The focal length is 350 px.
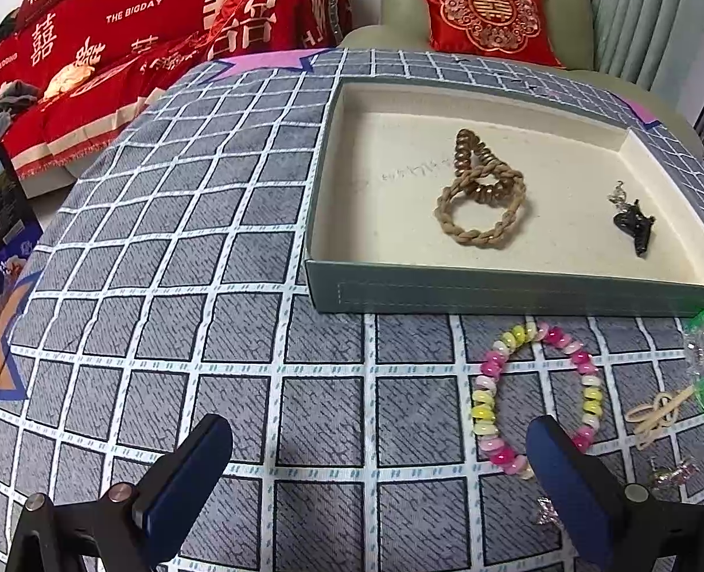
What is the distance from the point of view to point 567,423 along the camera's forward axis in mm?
123

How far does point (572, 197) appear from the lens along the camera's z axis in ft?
0.695

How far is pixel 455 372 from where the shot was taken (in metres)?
0.141

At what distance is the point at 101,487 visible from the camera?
109 millimetres

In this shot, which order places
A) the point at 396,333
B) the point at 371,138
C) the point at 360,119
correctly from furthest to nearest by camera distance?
the point at 360,119
the point at 371,138
the point at 396,333

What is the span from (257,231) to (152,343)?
0.276 ft

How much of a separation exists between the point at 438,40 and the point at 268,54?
61.9 centimetres

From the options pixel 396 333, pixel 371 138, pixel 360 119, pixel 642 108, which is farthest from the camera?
pixel 642 108

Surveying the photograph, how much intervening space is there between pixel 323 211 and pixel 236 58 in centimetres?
44.1

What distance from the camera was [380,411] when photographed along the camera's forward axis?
0.133 meters

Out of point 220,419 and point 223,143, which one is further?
point 223,143

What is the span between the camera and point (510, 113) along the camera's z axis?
0.267 meters

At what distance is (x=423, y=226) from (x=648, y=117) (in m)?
0.541

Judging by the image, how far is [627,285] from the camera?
0.130 meters

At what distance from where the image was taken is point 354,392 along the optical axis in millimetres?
137

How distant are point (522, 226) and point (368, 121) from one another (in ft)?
0.507

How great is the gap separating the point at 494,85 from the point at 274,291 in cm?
36.3

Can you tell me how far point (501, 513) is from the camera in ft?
0.342

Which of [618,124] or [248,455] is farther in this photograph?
[618,124]

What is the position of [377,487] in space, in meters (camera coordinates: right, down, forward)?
(0.008, 0.073, 0.114)

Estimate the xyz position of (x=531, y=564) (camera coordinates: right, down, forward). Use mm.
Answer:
(66, 104, 90)

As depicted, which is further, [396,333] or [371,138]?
[371,138]

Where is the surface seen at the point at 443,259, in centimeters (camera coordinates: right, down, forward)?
(4.7, -1.4, 17.6)
